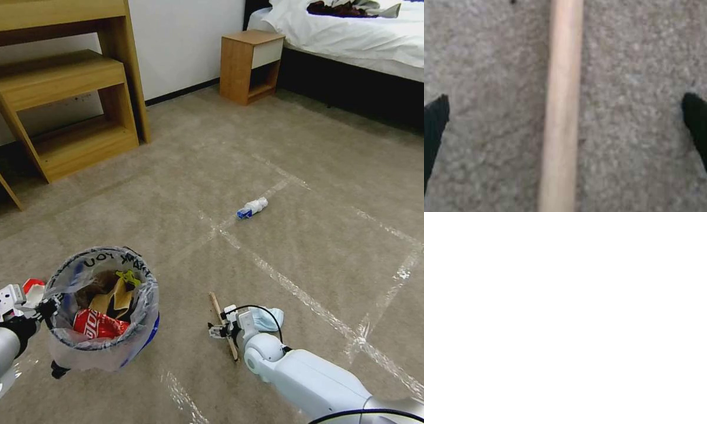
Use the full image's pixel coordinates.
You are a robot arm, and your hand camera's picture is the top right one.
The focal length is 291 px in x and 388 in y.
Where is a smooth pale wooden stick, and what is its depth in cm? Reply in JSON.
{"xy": [561, 89], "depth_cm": 11.6}
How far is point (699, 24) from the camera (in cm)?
13.0
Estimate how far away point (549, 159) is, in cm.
10.9
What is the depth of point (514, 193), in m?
0.117
